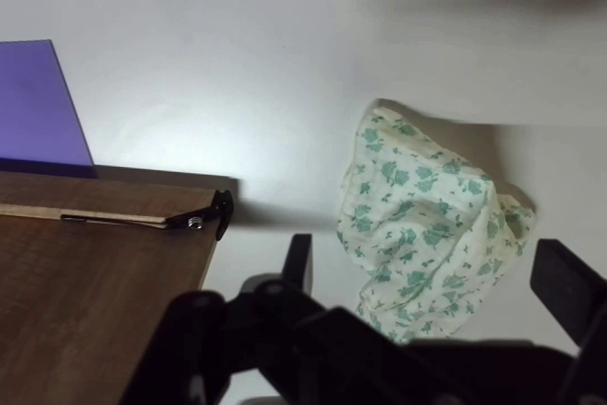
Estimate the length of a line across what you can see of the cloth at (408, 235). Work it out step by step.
Actual size ≈ 16.8 cm
Edges: (344, 192), (488, 290)
Size in the image = √((488 − 344)² + (290 − 192)²) = 174 px
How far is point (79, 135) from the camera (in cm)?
35.5
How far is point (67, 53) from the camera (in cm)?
32.7
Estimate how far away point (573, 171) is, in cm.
37.0
